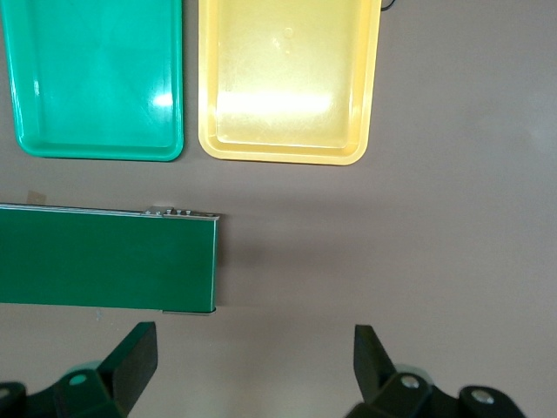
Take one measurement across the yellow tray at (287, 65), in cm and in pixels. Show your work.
True size: about 26.3 cm
Opposite edges: (199, 82), (372, 82)
Size in the image = 372 - 199 = 173 px
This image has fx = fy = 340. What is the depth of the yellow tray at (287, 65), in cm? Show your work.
Depth = focal length * true size / size in the image = 340 * 26.3 / 173 = 51.7 cm
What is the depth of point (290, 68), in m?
0.528
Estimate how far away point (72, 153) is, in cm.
51.9
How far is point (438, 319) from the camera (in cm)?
61.7
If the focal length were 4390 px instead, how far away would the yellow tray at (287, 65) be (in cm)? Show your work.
Depth = focal length * true size / size in the image = 4390 * 26.3 / 173 = 667.4 cm
